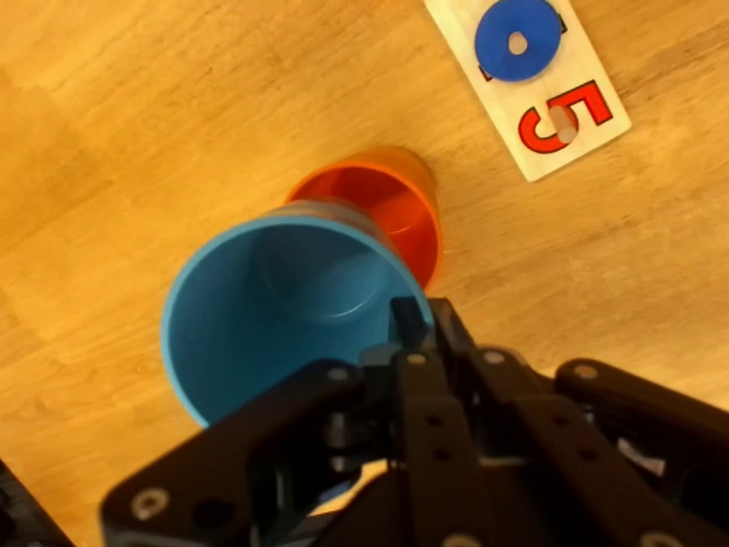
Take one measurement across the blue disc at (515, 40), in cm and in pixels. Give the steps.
Actual size ≈ 3.7 cm
Edges: (474, 40), (559, 40)
Apparent size = 559 − 474 = 85 px
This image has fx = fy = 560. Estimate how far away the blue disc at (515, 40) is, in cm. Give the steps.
Distance = focal length × actual size / apparent size = 560 × 3.7 / 85 = 24.4 cm
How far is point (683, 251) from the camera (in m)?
0.30
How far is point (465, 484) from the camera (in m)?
0.08
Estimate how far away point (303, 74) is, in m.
0.31
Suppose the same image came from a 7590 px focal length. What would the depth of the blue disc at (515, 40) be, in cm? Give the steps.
Distance = focal length × actual size / apparent size = 7590 × 3.7 / 85 = 330.4 cm
